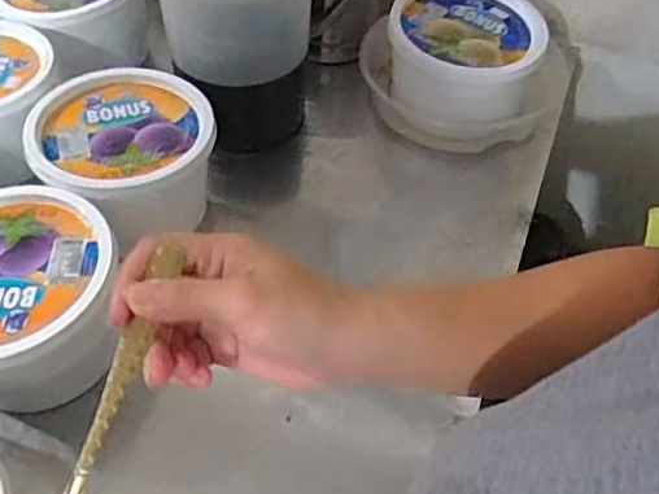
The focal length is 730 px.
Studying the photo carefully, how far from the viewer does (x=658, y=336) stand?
0.276 metres

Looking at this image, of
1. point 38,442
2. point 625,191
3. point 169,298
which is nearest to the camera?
point 169,298

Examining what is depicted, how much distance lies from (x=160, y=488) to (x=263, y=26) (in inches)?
16.98

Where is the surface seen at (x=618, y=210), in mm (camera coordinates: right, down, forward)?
(470, -60, 1200)

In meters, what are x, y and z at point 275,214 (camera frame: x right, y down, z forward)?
(-0.062, -0.038, 0.836)

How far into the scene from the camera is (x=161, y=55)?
0.948 metres

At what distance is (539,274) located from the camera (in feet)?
1.331

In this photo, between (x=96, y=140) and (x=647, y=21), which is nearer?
(x=96, y=140)

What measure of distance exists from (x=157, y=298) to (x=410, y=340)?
12.5cm

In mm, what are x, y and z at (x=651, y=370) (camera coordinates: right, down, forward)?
(116, 44, 266)

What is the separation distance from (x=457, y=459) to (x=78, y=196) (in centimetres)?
45.0

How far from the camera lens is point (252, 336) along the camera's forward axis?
1.115ft

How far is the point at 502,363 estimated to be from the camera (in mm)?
380

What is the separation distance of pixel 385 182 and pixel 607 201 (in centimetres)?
51.4

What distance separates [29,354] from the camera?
526 mm

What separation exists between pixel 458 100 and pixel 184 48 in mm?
309

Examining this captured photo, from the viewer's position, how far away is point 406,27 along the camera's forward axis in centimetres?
84.1

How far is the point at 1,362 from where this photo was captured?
20.63 inches

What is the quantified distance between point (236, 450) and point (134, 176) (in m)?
0.254

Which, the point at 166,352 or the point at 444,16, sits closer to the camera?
the point at 166,352

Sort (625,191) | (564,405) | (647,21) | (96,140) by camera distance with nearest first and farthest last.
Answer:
(564,405)
(96,140)
(647,21)
(625,191)

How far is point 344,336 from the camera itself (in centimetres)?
35.0

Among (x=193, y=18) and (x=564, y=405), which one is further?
(x=193, y=18)
